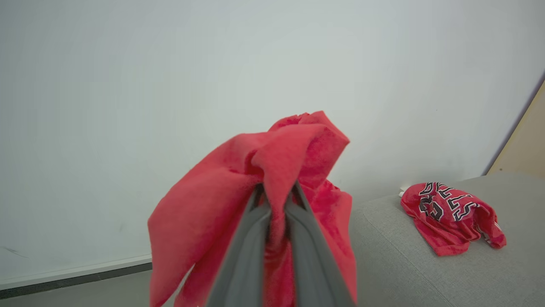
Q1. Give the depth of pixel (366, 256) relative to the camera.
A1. roughly 532 mm

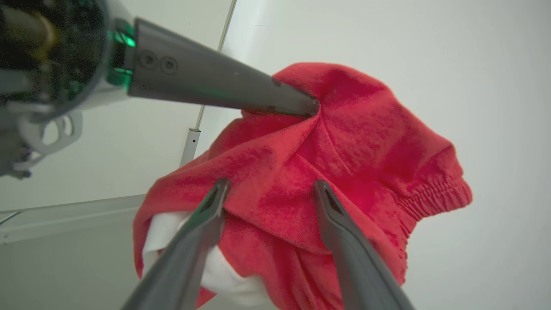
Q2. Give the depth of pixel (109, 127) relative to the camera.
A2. roughly 477 mm

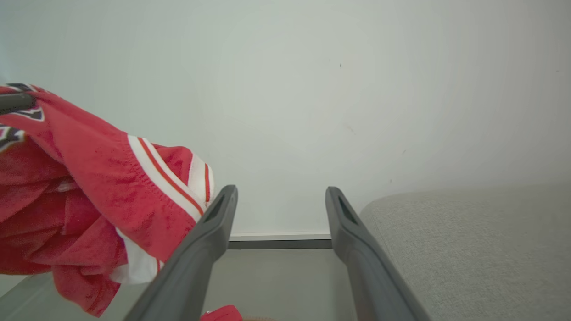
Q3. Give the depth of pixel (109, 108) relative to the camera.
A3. roughly 689 mm

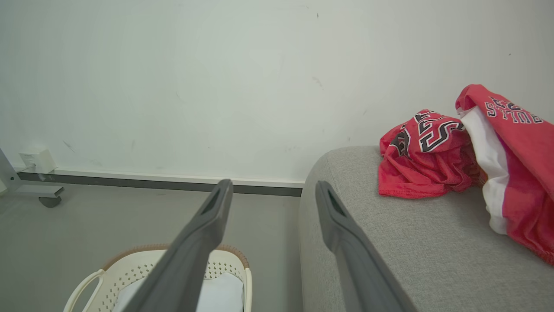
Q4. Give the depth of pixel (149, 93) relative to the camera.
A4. roughly 656 mm

